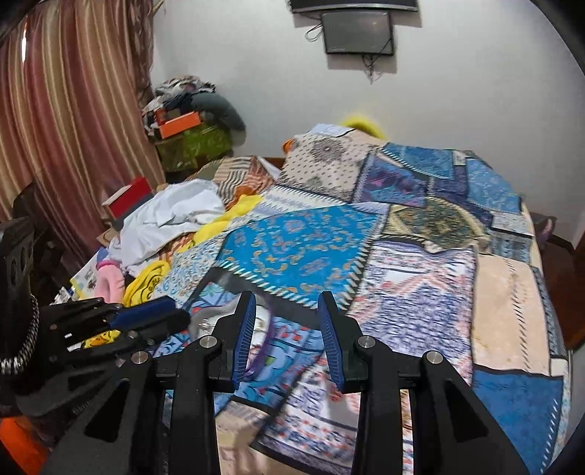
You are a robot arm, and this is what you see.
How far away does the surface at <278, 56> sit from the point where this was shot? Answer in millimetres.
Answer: Roughly 1149 millimetres
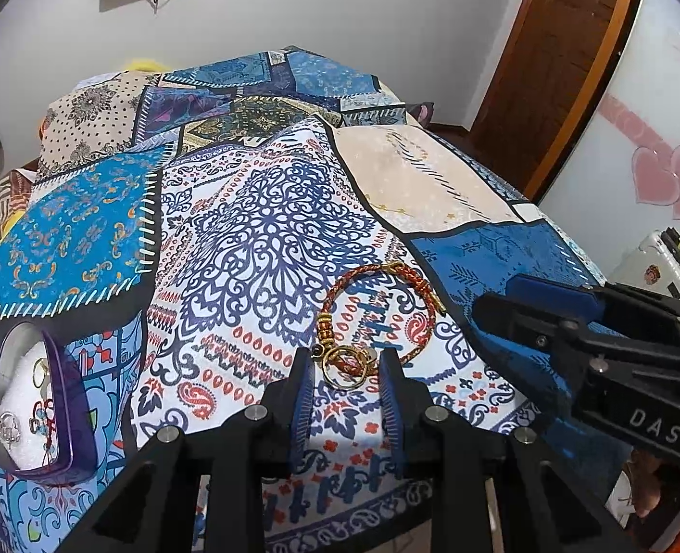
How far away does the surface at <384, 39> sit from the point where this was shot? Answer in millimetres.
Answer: Roughly 1192 millimetres
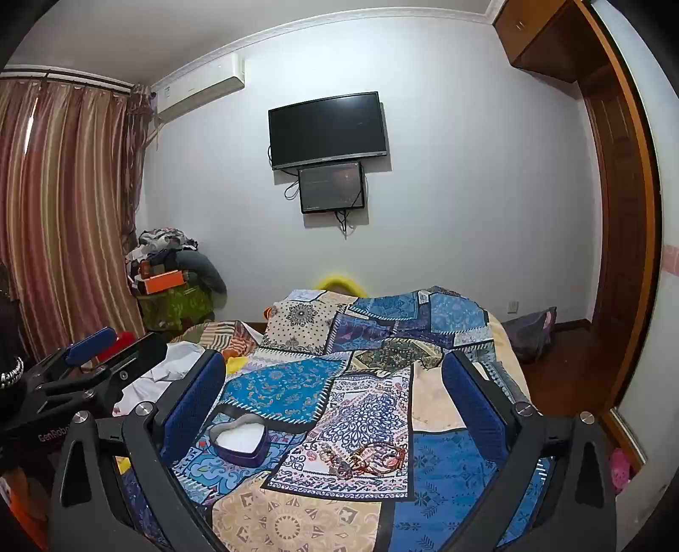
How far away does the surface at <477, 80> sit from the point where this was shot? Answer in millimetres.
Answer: Roughly 1171 millimetres
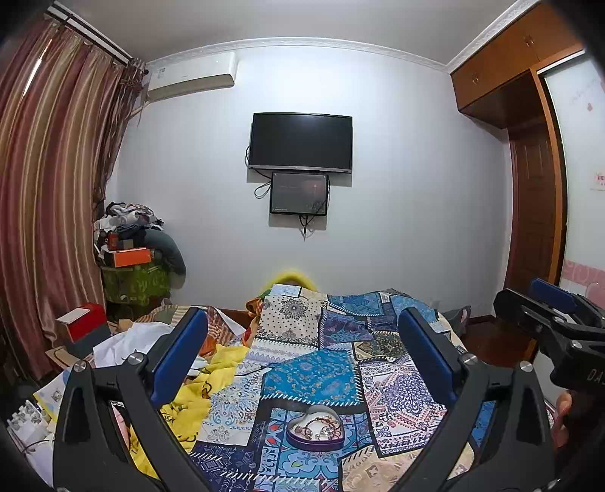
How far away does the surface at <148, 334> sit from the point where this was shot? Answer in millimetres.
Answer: Roughly 755 millimetres
